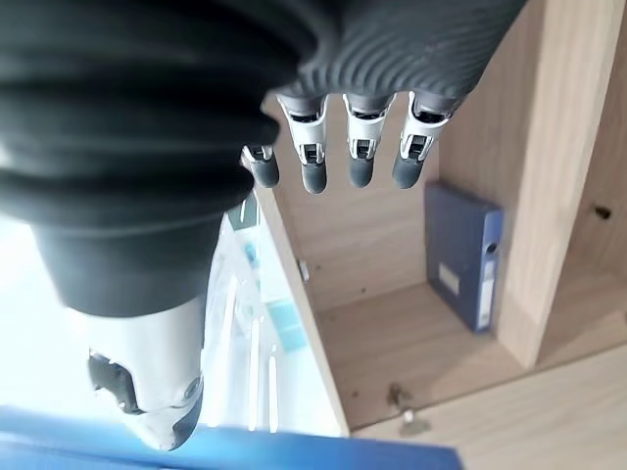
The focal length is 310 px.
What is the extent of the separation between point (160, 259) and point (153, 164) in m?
0.017

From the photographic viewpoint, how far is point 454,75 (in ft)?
0.256

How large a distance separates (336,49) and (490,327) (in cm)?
73.0

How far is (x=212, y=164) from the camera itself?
0.057 m

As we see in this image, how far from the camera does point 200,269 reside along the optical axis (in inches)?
2.55

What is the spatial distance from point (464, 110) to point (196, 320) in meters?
0.619

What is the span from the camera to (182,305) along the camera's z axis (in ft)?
0.209

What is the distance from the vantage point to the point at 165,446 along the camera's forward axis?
8.1 centimetres

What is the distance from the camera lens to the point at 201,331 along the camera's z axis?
7.3 cm

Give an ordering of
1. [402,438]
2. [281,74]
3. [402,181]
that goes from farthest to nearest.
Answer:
[402,438] → [402,181] → [281,74]

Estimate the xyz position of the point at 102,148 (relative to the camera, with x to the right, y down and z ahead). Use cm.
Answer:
(-2.9, -1.5, 4.5)

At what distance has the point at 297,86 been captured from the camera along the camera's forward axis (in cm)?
7.1

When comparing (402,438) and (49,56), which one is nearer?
(49,56)

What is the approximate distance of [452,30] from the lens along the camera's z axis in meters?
0.063

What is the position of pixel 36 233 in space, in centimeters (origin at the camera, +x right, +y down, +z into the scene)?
(-4.2, -0.2, 4.9)

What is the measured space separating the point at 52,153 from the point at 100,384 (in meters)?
0.044

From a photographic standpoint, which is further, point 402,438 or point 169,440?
point 402,438

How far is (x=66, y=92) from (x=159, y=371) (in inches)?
2.09

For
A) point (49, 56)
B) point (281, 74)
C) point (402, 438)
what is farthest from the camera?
point (402, 438)

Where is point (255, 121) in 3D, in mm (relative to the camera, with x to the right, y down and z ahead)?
(-9, -25, 62)

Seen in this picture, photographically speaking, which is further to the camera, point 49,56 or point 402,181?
point 402,181

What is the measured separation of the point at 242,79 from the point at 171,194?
0.023 metres

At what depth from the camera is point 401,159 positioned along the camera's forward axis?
180 millimetres
